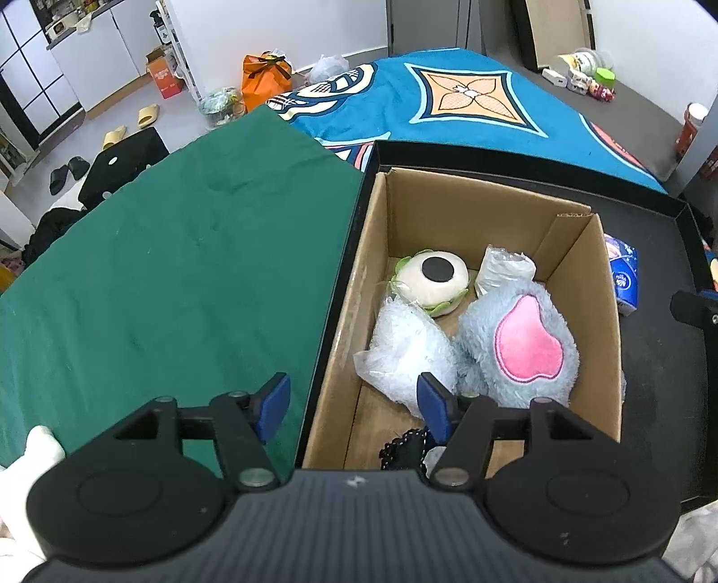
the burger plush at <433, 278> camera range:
0.224 meters
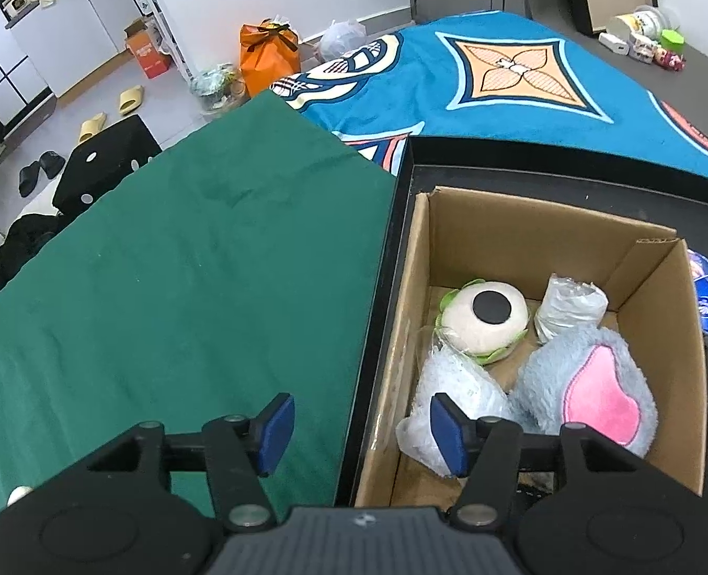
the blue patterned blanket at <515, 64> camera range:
0.387 meters
